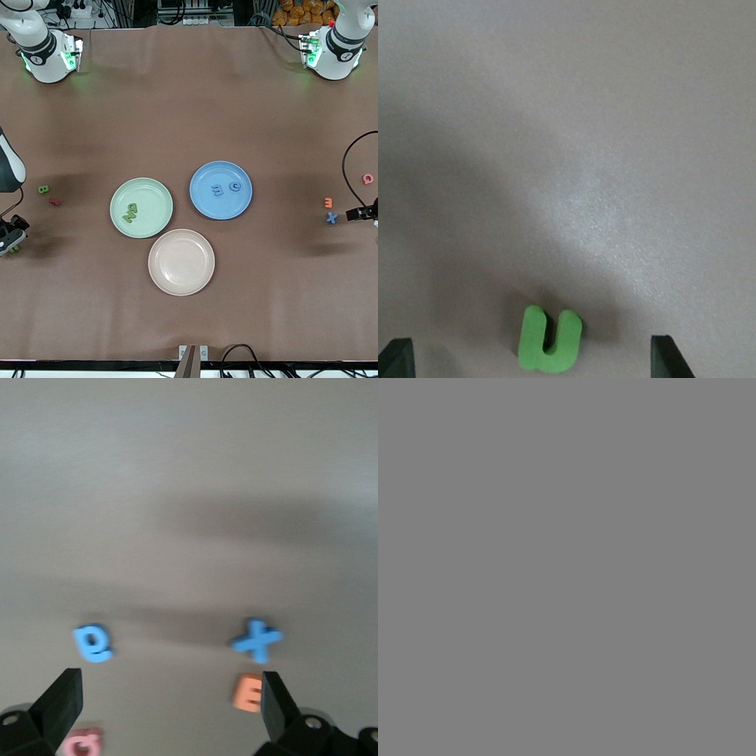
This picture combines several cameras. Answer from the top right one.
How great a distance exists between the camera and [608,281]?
0.551 ft

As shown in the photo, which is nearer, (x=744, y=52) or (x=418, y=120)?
(x=418, y=120)

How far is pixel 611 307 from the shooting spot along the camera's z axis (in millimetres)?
168

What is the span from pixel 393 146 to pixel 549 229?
69 millimetres

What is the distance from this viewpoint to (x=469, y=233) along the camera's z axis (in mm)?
159

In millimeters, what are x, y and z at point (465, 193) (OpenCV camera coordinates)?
(-40, 2, 158)

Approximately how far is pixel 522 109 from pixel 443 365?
107 millimetres

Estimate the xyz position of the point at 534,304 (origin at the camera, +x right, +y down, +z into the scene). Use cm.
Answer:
(-1.3, 4.7, 16.3)

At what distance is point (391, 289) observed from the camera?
154mm

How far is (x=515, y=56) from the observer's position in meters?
0.161

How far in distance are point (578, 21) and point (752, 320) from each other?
14.9 cm

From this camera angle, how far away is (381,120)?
153mm

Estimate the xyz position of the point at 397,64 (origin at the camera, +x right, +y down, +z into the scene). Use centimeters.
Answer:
(-6.5, -4.8, 15.4)

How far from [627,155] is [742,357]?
104 millimetres

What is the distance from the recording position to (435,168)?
156 millimetres

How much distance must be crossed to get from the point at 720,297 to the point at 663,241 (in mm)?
37

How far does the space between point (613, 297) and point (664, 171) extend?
5.7 cm

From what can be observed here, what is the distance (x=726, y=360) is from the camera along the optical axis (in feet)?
0.579

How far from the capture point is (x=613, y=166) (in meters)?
0.167
